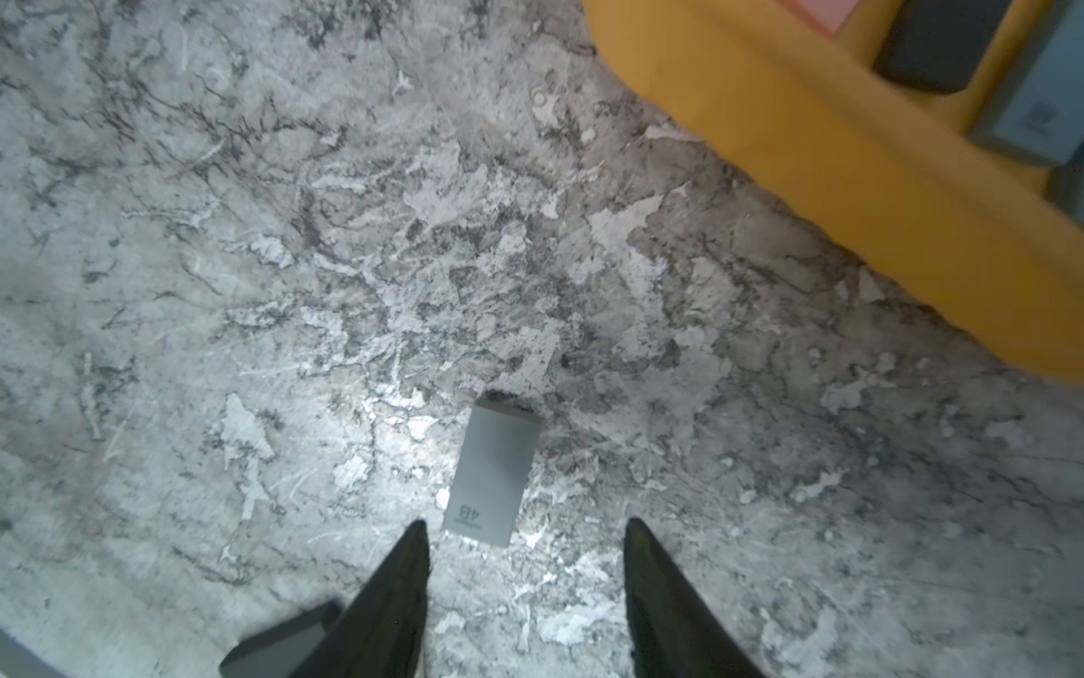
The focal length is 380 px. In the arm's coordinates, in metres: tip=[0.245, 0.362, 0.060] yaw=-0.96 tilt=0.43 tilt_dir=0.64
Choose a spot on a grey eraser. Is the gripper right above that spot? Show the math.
Grey eraser: at (494, 460)
Spot straight below the gripper: (532, 480)
Error right in the image ≈ -0.013 m
Error up in the image ≈ 0.006 m
Image right, in the arm's axes = (cos(yaw), sin(yaw)) = (cos(-0.96), sin(-0.96)) = (0.574, -0.819)
Image up, in the arm's axes = (-sin(yaw), cos(yaw)) = (0.819, 0.574)
Move = error right * image right + error up * image up = -0.013 * (0.574, -0.819) + 0.006 * (0.819, 0.574) = (-0.003, 0.014) m
New position = tip + move = (0.245, 0.362) + (-0.003, 0.014) = (0.242, 0.376) m
Length of the move = sqrt((-0.003)^2 + 0.014^2) = 0.014 m
Lined up (within 0.02 m)? 0.014 < 0.02, so yes
